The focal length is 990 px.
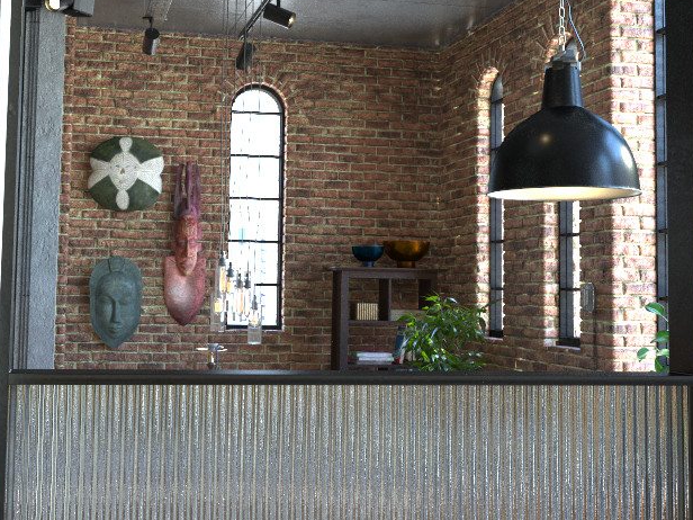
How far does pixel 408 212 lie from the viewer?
735cm

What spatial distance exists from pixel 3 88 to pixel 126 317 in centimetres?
596

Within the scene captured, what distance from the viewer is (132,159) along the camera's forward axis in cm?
664

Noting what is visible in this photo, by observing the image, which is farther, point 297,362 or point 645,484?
point 297,362

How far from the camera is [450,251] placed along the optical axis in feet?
23.5

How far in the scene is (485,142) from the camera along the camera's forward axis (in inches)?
267

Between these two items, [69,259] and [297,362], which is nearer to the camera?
[69,259]

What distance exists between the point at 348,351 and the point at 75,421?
630cm

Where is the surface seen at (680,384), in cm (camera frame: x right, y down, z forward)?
(35, 13, 109)

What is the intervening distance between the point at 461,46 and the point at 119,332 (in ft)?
10.2

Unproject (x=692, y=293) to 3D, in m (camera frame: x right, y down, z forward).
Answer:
(0.37, 0.03, 1.11)

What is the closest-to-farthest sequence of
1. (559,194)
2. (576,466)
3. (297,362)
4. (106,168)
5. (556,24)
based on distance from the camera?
(576,466) < (559,194) < (556,24) < (106,168) < (297,362)

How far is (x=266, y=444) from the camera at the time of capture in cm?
98

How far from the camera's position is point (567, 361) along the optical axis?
5.57 m

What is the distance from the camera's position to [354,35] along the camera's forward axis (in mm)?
7062

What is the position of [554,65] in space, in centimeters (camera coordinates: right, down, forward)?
(73, -69, 358)

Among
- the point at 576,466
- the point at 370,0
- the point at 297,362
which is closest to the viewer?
the point at 576,466

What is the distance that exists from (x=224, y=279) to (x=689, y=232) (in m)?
4.30

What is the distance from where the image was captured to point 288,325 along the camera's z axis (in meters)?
7.08

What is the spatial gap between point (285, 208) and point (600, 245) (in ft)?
8.34

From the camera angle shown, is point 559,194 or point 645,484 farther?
point 559,194

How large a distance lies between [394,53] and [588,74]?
87.9 inches

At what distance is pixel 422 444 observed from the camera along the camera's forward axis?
103 centimetres
